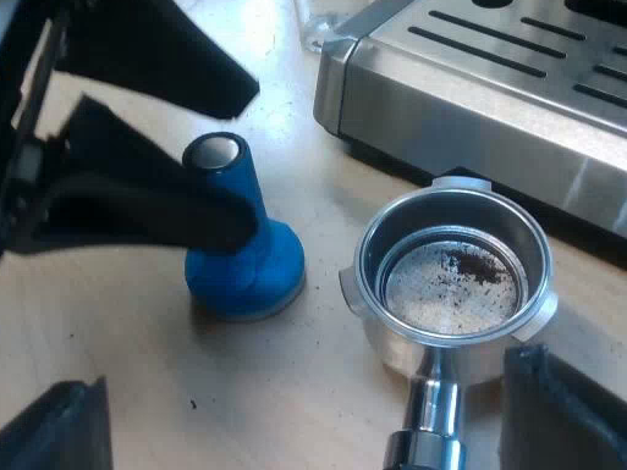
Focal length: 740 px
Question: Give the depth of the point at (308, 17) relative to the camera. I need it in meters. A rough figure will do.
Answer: 0.42 m

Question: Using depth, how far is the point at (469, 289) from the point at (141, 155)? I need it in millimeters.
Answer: 114 mm

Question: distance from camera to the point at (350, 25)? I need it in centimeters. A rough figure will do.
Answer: 35 cm

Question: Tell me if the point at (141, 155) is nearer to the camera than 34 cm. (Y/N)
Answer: Y

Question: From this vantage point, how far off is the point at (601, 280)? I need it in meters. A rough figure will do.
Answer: 0.30 m

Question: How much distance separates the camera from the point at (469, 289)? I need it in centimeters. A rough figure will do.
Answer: 25 cm

